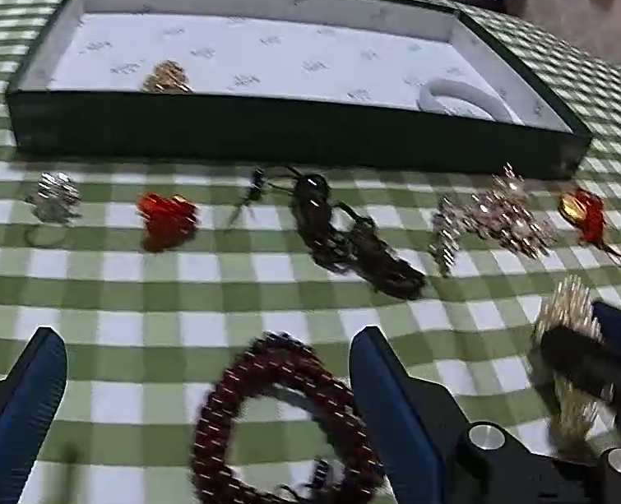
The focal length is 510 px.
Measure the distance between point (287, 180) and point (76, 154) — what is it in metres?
0.101

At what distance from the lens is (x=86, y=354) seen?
14.9 centimetres

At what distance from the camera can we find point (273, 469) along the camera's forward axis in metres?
0.138

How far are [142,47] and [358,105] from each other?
0.171m

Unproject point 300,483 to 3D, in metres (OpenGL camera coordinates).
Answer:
(0.000, -0.067, -0.137)

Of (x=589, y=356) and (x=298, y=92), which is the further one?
(x=298, y=92)

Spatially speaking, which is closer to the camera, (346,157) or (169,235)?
(169,235)

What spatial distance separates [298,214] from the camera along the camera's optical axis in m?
0.211

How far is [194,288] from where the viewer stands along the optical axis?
7.04 inches

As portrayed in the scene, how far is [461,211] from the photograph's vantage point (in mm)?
244

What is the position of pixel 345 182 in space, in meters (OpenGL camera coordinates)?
(0.017, 0.033, -0.242)

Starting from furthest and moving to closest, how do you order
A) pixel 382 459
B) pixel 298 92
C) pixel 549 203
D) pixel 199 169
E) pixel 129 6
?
pixel 129 6 > pixel 298 92 > pixel 549 203 > pixel 199 169 > pixel 382 459

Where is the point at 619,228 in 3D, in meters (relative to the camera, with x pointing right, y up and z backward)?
(0.194, 0.009, -0.272)

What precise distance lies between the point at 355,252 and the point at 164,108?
10.2 cm

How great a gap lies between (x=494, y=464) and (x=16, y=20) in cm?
41.7

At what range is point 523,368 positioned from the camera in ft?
0.604

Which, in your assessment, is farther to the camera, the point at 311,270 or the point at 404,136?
the point at 404,136

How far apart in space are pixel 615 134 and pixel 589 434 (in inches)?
12.51

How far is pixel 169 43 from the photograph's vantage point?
318 millimetres

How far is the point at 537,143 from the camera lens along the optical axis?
0.265 meters

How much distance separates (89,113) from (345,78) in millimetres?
182

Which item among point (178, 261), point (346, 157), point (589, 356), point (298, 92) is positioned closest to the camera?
point (589, 356)

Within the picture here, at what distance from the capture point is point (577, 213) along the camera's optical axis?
0.861ft
